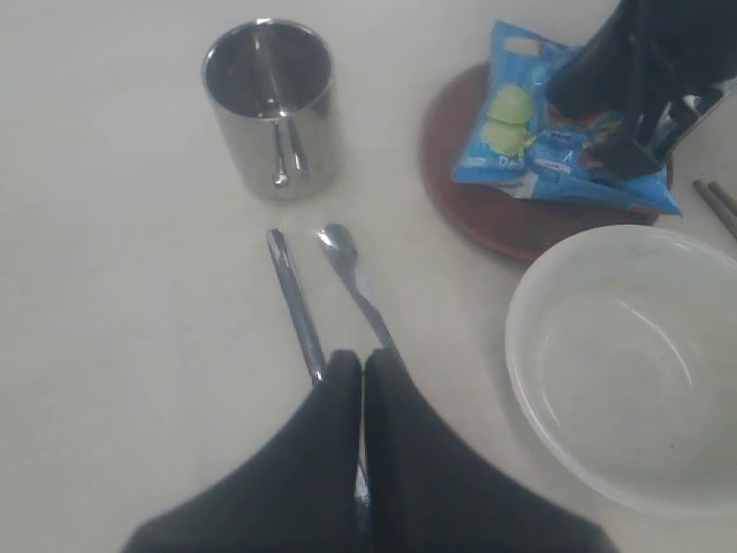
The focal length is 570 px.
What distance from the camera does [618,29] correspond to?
0.905 feet

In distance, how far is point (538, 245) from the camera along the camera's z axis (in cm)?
33.4

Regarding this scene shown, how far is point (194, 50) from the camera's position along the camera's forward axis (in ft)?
1.376

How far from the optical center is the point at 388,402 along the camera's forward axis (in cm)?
9.2

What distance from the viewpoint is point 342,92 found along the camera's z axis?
15.72 inches

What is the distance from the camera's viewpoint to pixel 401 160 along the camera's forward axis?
0.371m

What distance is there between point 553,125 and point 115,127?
28.1 centimetres

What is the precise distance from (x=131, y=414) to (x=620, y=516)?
0.802 feet

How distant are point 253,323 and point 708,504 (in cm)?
22.6

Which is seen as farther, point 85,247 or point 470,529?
point 85,247

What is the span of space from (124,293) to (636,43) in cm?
29.4

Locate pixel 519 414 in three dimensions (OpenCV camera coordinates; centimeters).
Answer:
(7.9, 8.4, 29.2)

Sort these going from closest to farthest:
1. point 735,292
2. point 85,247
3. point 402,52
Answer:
point 735,292, point 85,247, point 402,52

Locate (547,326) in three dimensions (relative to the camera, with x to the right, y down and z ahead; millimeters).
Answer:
(96, 40, 301)

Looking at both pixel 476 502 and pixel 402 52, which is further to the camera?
pixel 402 52

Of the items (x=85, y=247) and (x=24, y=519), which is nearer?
(x=24, y=519)

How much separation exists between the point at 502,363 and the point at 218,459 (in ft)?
0.506

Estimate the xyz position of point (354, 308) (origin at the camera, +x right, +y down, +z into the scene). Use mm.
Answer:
(-7, 32, 321)

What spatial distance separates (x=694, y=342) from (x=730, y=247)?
85 millimetres

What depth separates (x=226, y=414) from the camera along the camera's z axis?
0.294m

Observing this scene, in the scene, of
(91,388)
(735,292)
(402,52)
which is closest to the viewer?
(735,292)

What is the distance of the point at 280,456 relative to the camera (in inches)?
2.92

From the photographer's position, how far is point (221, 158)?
1.220ft
